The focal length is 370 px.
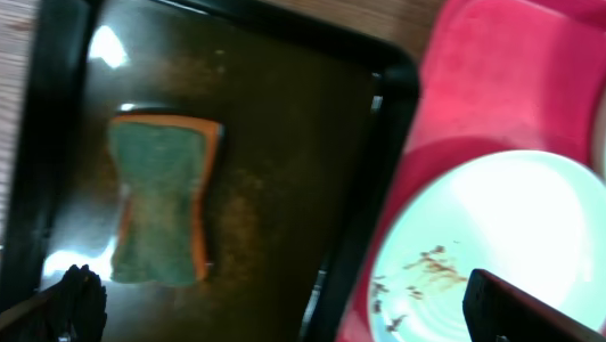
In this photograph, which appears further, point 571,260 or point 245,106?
point 571,260

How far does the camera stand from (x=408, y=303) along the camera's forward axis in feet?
0.88

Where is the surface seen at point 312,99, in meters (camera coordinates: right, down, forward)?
(0.006, -0.043, 0.222)

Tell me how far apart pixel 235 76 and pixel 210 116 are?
1.08 inches

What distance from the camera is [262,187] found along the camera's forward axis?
0.23 m

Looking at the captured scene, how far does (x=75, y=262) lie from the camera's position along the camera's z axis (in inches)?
8.65

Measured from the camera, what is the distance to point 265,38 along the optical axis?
209 mm

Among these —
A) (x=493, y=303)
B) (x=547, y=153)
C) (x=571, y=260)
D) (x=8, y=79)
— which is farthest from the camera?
(x=571, y=260)

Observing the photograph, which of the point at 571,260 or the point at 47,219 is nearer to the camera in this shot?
the point at 47,219

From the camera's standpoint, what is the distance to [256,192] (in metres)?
0.23

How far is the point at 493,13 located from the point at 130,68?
0.22 metres

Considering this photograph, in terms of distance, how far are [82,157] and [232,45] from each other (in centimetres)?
10.9

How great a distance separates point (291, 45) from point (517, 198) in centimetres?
18.6

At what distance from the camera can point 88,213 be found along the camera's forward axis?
0.21 m

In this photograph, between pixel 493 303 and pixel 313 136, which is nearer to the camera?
pixel 493 303

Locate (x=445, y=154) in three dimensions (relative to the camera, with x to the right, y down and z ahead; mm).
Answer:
(93, -11, 247)

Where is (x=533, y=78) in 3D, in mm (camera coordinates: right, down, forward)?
(150, -61, 245)

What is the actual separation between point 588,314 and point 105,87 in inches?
14.25

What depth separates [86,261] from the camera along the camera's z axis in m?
0.22

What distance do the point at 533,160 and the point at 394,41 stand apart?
0.383 ft

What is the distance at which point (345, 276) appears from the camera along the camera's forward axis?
0.761 feet

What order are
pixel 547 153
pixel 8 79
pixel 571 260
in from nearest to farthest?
1. pixel 8 79
2. pixel 547 153
3. pixel 571 260

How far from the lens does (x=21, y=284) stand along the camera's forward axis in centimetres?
19.9
